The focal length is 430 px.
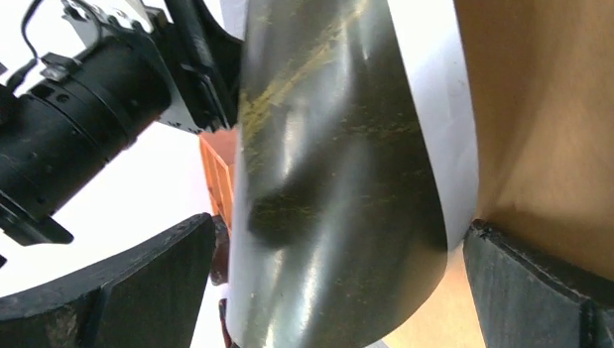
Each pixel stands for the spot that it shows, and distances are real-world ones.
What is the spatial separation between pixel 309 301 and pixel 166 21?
0.200 metres

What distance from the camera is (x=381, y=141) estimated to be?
0.106 m

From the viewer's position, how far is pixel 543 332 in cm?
8.7

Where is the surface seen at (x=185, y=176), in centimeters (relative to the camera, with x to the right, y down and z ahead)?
(-17.3, 0.4, 63.7)

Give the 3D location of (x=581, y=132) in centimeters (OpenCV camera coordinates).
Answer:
(6.9, -1.1, 10.2)

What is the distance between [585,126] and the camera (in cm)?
10.0

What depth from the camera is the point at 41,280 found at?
1.967 feet

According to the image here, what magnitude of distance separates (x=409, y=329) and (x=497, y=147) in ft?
0.407

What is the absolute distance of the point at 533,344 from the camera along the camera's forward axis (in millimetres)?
91

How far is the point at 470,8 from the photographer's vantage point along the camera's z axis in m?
0.128

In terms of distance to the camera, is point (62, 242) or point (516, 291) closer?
point (516, 291)

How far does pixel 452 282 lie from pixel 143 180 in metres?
0.535

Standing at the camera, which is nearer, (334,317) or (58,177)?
(334,317)

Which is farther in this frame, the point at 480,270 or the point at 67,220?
the point at 67,220

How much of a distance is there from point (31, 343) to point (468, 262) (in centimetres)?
12.0

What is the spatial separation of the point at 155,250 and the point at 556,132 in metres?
0.109

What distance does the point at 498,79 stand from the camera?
0.123m

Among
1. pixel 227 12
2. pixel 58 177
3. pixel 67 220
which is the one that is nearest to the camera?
pixel 58 177

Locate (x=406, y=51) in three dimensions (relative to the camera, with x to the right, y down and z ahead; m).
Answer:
(0.023, -0.028, 0.096)

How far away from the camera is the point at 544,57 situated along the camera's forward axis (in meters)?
0.107

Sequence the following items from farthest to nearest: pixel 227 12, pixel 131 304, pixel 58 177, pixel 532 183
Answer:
pixel 227 12 → pixel 58 177 → pixel 532 183 → pixel 131 304

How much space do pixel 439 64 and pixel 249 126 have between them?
55 millimetres

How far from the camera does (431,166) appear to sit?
10.9 cm
